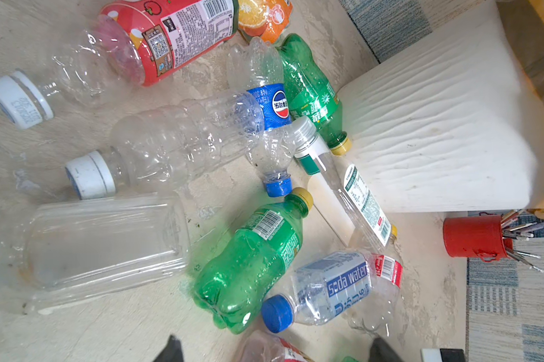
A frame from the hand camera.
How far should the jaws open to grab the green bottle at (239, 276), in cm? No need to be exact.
6 centimetres or so.
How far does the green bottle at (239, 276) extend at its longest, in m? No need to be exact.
0.16 metres end to end.
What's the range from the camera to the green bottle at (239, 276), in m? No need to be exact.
I'd estimate 0.25 metres.
